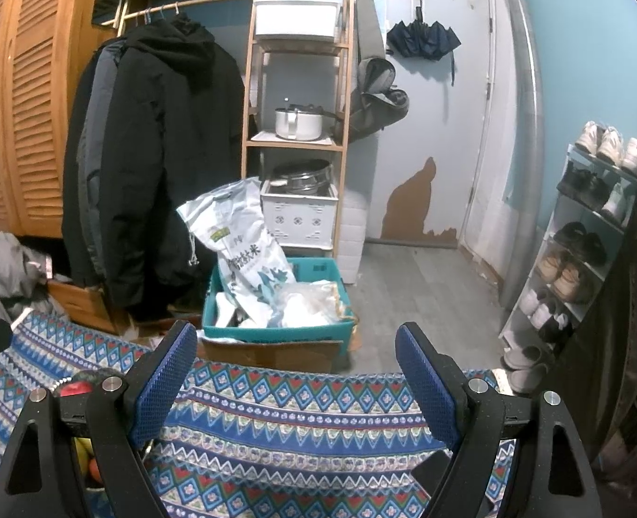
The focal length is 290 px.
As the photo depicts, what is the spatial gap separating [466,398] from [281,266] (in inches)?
28.70

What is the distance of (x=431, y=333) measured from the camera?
1149 millimetres

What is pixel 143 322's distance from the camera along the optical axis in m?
0.869

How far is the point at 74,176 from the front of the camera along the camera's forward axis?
21.07 inches

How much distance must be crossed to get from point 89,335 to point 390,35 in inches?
69.31

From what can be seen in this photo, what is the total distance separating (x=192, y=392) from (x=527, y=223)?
1.511 meters

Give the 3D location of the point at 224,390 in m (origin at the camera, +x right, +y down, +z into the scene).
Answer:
(-0.155, 0.224, 0.436)

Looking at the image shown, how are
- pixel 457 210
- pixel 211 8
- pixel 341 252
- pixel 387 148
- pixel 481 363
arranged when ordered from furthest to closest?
pixel 457 210
pixel 387 148
pixel 341 252
pixel 481 363
pixel 211 8

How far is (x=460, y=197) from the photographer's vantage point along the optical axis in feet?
5.539

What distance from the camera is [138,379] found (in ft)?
0.222

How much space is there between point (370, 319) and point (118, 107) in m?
1.162

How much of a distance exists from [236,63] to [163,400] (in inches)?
43.01

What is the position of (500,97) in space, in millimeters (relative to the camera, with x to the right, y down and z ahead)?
(1108, -933, 1271)

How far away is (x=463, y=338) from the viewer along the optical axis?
1.127 meters

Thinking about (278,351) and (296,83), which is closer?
(278,351)

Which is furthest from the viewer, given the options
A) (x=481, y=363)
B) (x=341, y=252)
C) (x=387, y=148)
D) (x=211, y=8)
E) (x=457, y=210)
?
(x=457, y=210)

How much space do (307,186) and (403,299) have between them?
0.751 meters

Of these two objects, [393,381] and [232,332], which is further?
[232,332]

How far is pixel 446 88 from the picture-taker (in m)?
1.342

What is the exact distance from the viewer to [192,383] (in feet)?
1.426

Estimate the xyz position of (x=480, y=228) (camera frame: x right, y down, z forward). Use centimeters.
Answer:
(105.1, -18.6, 166.3)

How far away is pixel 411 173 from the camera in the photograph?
5.278 feet

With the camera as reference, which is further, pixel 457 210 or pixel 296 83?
pixel 457 210
